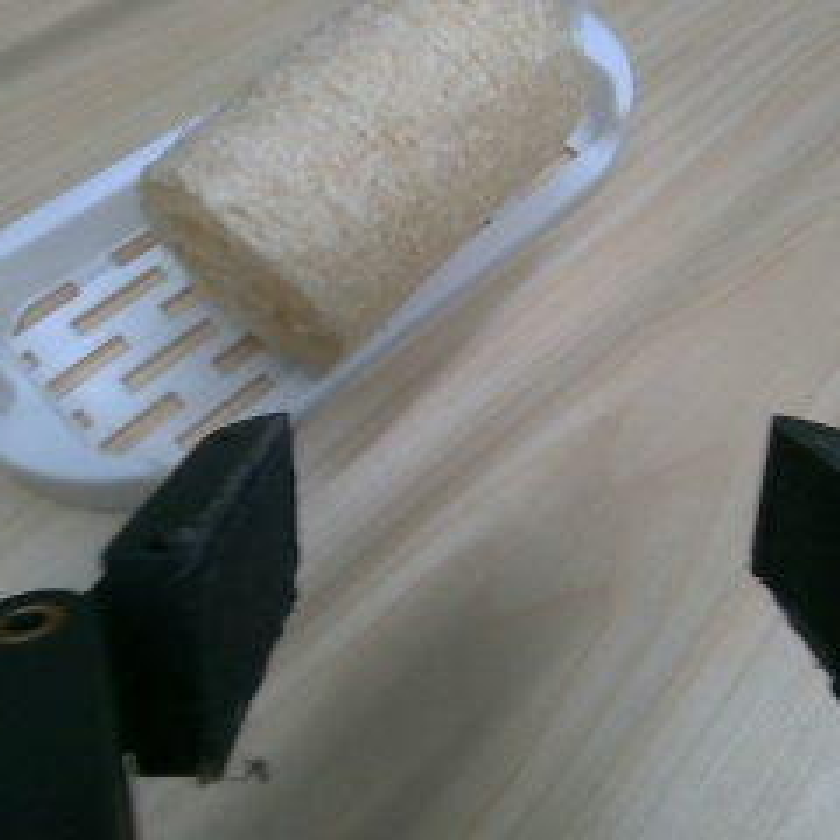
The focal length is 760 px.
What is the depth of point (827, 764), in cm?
13.4
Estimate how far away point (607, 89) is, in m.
0.182
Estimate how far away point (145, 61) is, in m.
0.193
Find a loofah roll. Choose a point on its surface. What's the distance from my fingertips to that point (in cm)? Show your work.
Where the fingertips would meet: at (527, 470), depth ≈ 11.4 cm
Loofah roll: at (320, 194), depth ≈ 12.1 cm
Forward = object depth - fingertip depth = 12.1 - 11.4 = 0.7 cm
Right of the fingertips ≈ -3.2 cm
Down from the fingertips ≈ -4.3 cm
Straight-line distance = √(forward² + right² + down²) = √(0.7² + (-3.2)² + (-4.3)²) = 5.4 cm
